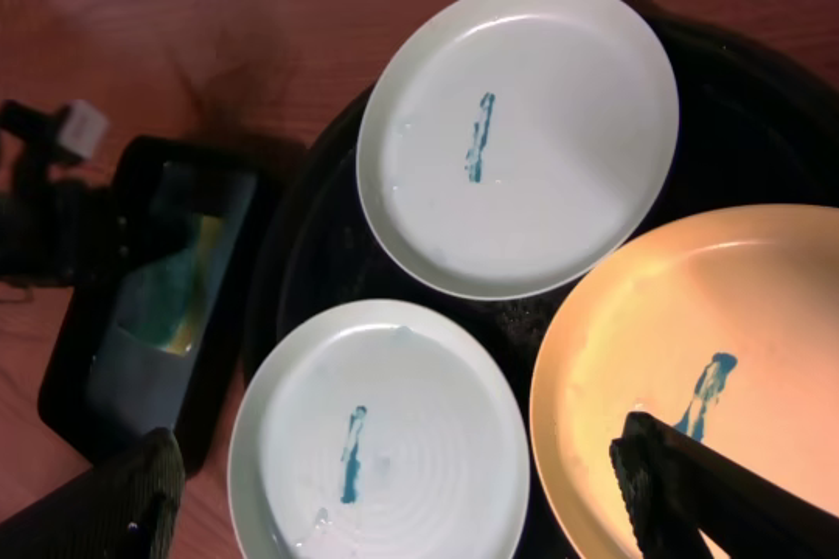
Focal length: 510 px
The gripper's remaining advance to be level with the yellow plate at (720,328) is 12.8 centimetres.
Horizontally, the yellow plate is offset from the gripper to the right.
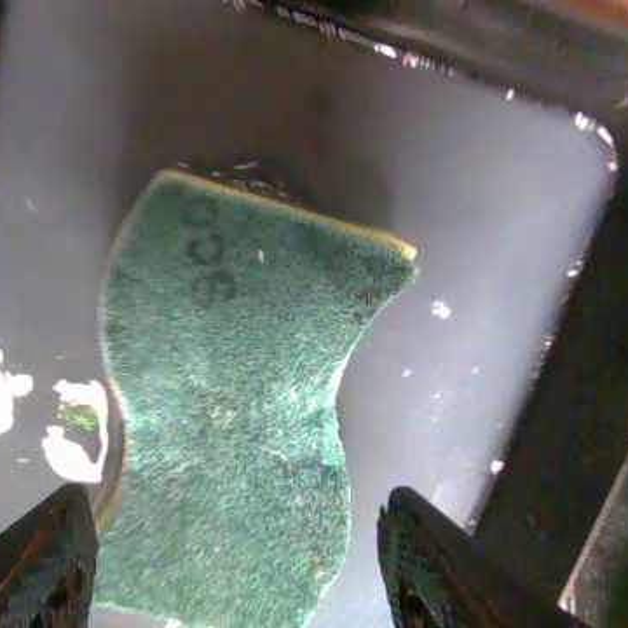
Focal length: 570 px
The gripper's remaining advance to be level with the green sponge is 6.3 centimetres.
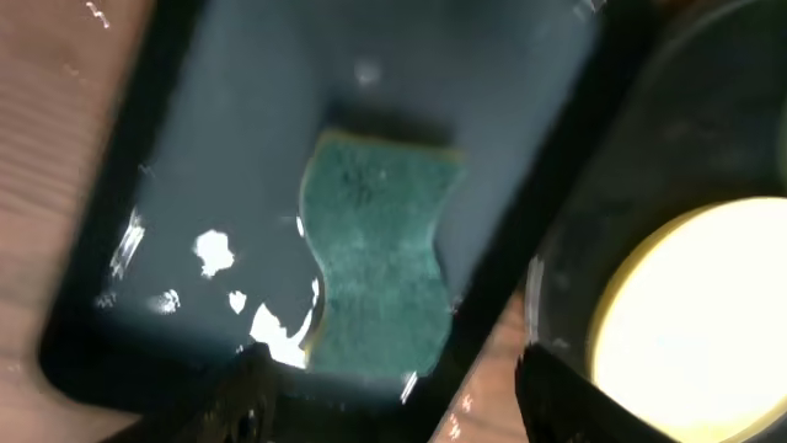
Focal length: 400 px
The gripper's remaining advance to be level with the green sponge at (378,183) is 9.6 centimetres.
